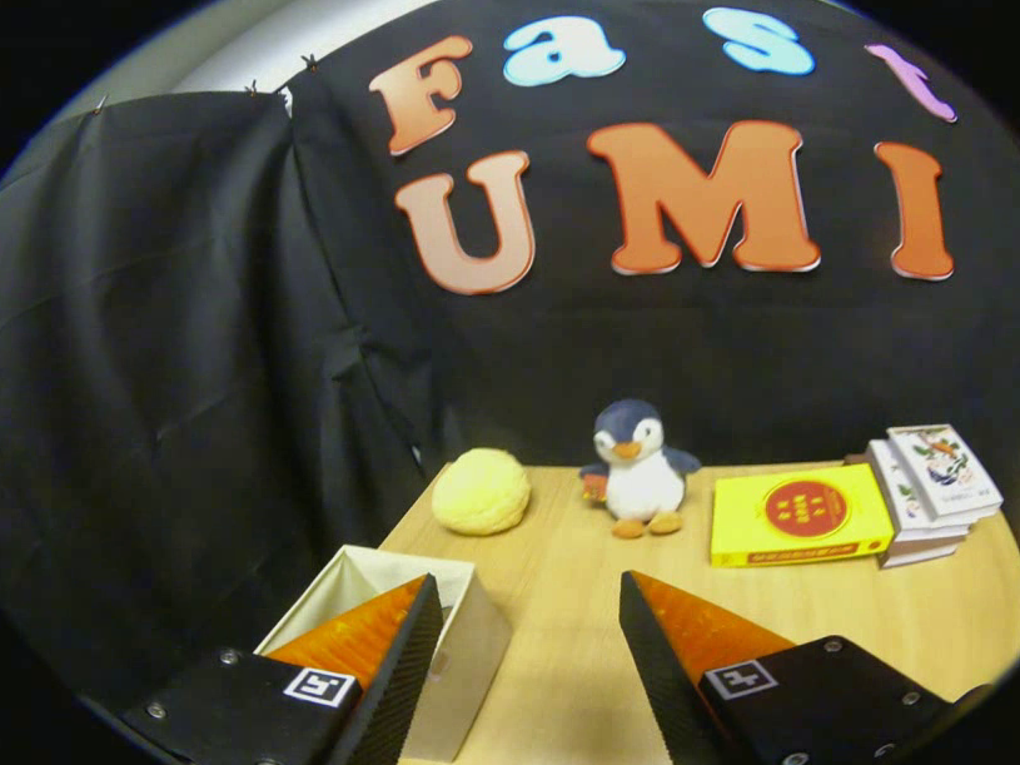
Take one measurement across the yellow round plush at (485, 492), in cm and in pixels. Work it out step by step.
Real span ~ 17.0 cm
Opposite edges: (428, 492), (531, 492)
Span in the image = 531 - 428 = 103 px
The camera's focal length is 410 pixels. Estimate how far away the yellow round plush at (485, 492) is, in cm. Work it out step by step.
Depth = focal length * real span / span in the image = 410 * 17.0 / 103 = 67.7 cm
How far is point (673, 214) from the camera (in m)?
0.594
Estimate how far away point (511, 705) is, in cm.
36.3
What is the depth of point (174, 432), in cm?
54.0
